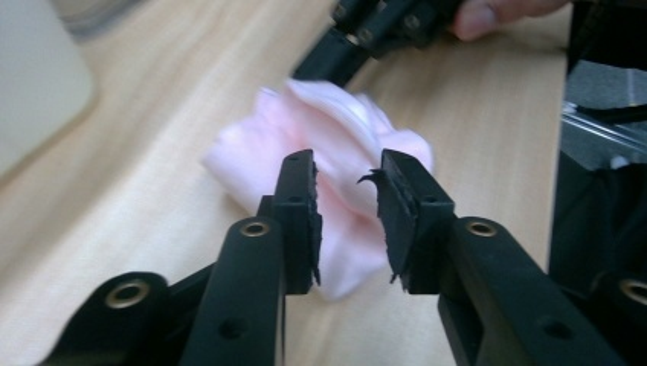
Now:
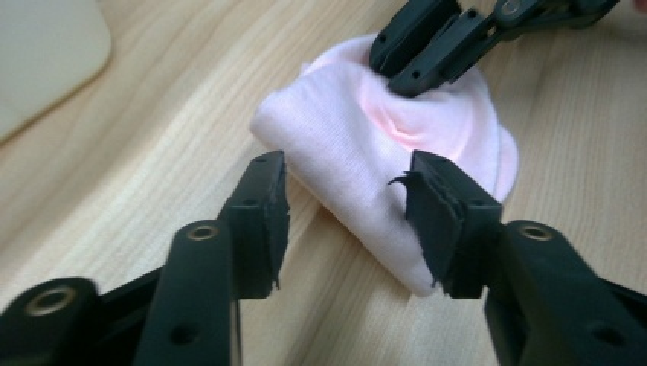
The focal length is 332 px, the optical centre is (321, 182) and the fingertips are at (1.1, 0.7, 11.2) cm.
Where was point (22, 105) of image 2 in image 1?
[25, 145]
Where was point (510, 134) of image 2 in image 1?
[422, 139]
